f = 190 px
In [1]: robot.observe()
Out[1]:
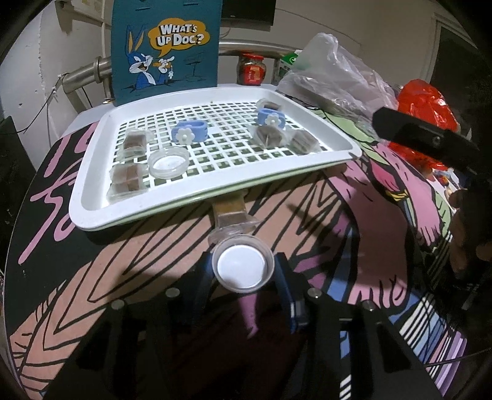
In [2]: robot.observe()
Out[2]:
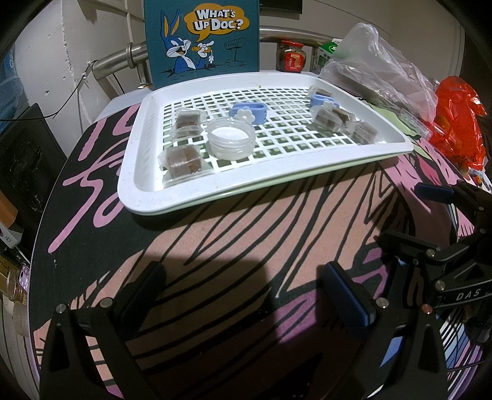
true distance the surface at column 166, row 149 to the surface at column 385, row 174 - 22.8 centimetres
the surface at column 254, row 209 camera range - 14.3 centimetres
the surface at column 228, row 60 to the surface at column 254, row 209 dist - 40.3 centimetres
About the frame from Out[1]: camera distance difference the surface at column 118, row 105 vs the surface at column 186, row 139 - 12.8 centimetres
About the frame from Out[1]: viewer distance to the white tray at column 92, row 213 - 10.1 centimetres
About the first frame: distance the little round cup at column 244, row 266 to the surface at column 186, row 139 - 15.3 centimetres
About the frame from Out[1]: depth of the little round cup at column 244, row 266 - 12.5 centimetres
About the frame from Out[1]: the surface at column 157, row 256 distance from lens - 12.7 centimetres
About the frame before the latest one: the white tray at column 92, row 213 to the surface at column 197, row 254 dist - 8.4 centimetres
